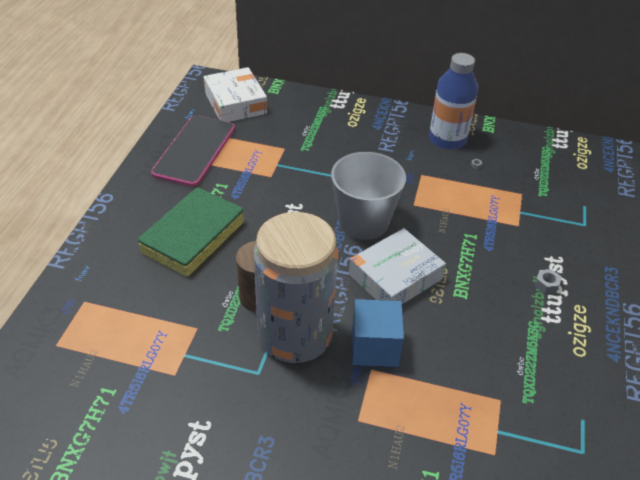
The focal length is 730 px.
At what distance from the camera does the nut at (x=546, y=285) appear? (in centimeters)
~84.0 centimeters

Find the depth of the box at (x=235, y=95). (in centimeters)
~105.8 centimeters

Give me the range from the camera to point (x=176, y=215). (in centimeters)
~88.7 centimeters

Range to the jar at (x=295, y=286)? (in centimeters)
~67.6 centimeters

